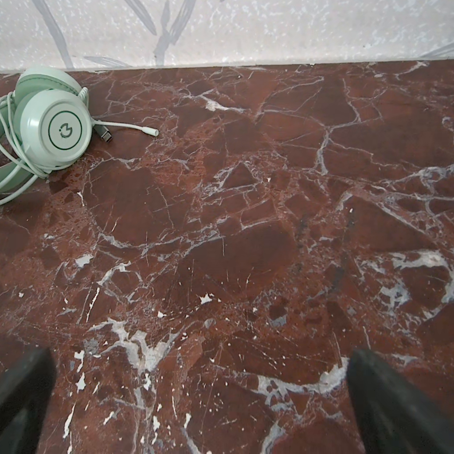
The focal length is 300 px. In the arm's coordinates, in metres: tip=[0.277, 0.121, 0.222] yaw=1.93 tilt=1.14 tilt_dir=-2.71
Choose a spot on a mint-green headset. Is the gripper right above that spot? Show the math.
Mint-green headset: at (43, 120)
Where the gripper would land: (234, 412)
Offset right in the picture ≈ -0.215 m
Offset up in the picture ≈ 0.290 m
Picture right, in the arm's axes = (cos(yaw), sin(yaw)) = (cos(1.93), sin(1.93)) = (-0.352, 0.936)
Picture up, in the arm's axes = (-sin(yaw), cos(yaw)) = (-0.936, -0.352)
Move = offset right × picture right + offset up × picture up = -0.215 × (-0.352, 0.936) + 0.290 × (-0.936, -0.352) = (-0.196, -0.303) m
Goal = tip + move = (0.277, 0.121) + (-0.196, -0.303) = (0.081, -0.182) m
Length of the move = √((-0.196)² + (-0.303)²) = 0.361 m
Lined up (within 0.02 m)? 0.361 ≥ 0.02, so no
